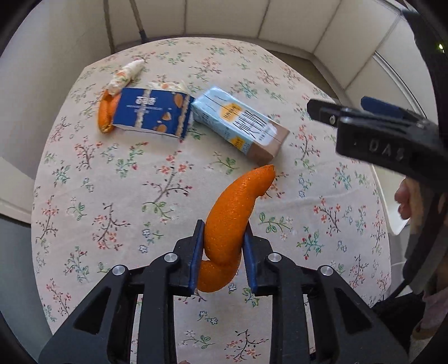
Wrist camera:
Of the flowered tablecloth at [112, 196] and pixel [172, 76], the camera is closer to the flowered tablecloth at [112, 196].
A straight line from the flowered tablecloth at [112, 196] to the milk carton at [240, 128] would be 172 millimeters long.
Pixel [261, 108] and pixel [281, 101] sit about 52 millimeters from each other.
